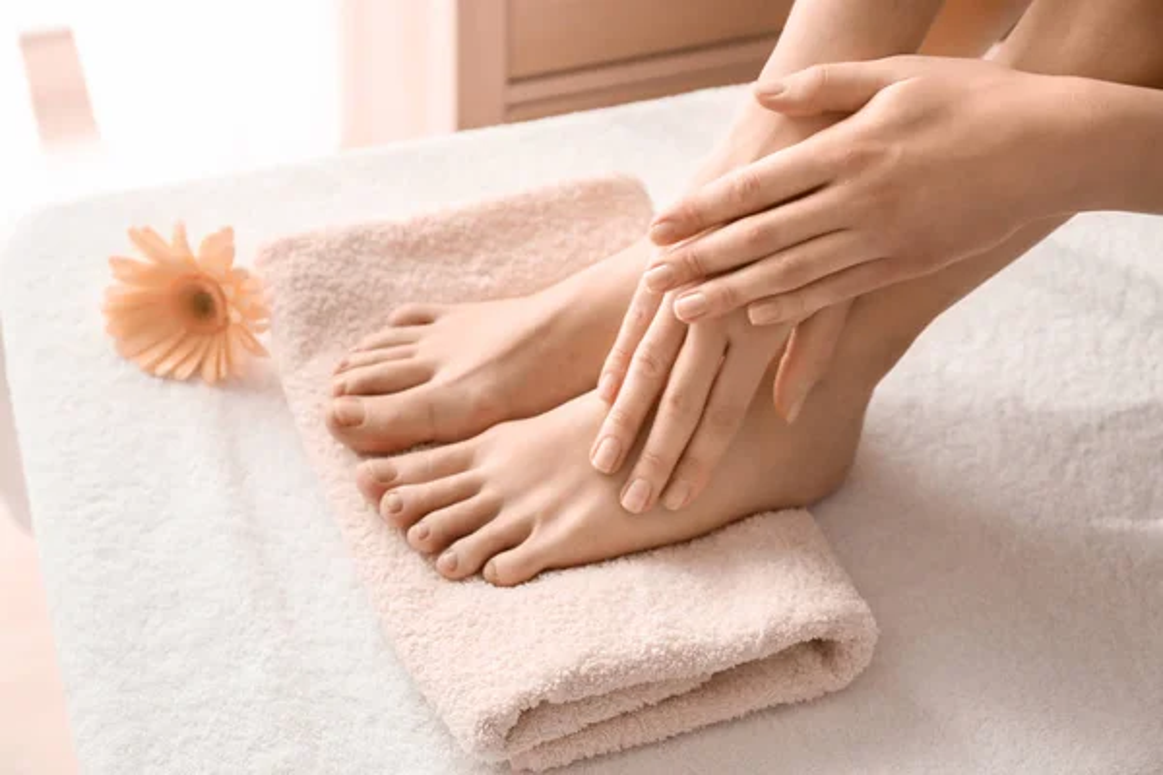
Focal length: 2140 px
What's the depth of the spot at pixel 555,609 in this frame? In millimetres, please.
932 mm.

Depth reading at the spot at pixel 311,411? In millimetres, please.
1032 mm.

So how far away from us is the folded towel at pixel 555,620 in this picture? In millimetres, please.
924 mm.

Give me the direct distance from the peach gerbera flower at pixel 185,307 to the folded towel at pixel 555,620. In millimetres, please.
280 mm.

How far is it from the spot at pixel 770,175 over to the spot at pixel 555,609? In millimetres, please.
209 mm.

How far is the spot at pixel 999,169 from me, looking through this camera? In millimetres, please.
915 mm.

